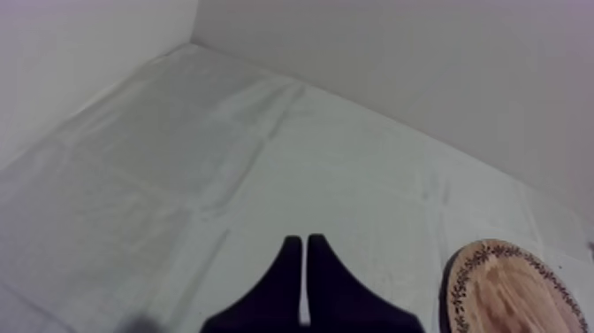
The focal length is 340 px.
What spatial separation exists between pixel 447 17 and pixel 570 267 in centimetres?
55.4

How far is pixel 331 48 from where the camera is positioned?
0.630 m

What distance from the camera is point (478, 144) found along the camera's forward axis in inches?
26.25

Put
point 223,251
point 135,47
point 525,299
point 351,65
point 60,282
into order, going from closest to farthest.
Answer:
point 60,282 → point 223,251 → point 525,299 → point 135,47 → point 351,65

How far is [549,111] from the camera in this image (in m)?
0.592

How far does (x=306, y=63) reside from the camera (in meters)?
0.651

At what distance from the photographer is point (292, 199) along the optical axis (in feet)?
1.365

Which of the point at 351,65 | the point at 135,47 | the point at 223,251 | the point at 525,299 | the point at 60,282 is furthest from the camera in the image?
the point at 351,65

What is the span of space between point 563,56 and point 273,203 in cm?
66.2

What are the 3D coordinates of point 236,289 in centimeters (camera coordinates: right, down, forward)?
(-5.6, 11.1, 30.2)

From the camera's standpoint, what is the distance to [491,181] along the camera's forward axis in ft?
2.065

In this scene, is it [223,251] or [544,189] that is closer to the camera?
[223,251]

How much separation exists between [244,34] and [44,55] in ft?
1.339

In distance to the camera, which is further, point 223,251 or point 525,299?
point 525,299

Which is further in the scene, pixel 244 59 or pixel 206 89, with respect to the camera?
pixel 244 59

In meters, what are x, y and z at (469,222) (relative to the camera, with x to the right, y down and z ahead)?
(0.281, 0.087, 0.501)

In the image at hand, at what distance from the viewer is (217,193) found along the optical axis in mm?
389

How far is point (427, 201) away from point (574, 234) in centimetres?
47.6

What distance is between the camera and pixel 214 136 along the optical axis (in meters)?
0.463

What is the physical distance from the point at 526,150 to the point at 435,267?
45.8 cm

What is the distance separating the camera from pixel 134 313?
0.249 m

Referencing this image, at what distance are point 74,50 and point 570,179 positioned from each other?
1.052m

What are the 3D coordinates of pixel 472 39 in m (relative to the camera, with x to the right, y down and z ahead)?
(0.338, -0.250, 0.562)
